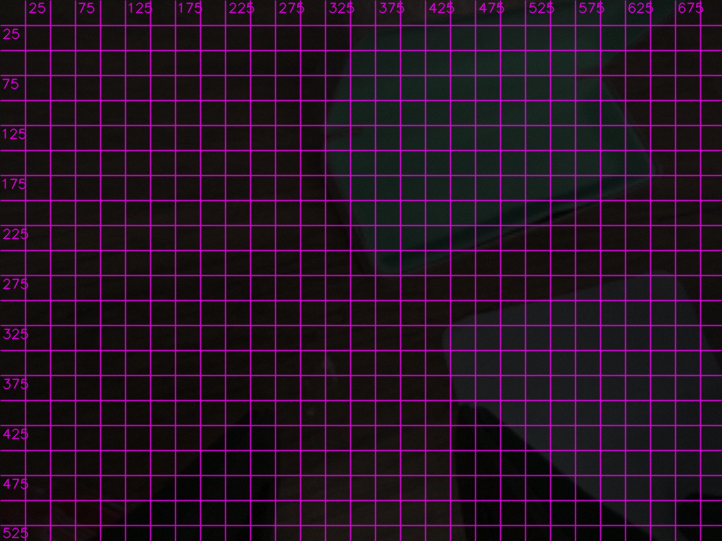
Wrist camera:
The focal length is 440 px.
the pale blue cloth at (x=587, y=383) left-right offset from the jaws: right by 9.8cm
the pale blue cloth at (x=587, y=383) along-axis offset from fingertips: 8.5cm
